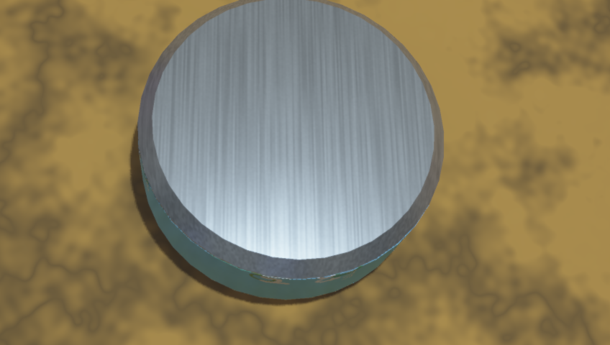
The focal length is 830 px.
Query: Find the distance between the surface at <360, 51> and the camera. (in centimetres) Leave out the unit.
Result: 23.6
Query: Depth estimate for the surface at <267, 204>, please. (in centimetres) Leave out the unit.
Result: 21.6
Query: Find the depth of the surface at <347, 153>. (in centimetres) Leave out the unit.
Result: 22.4
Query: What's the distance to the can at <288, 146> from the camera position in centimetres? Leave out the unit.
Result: 22.3
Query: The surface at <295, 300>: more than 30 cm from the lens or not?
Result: no
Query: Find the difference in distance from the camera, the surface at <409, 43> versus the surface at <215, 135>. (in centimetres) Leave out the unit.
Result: 5.9
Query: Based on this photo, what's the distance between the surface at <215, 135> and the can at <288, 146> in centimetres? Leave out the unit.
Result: 2.0
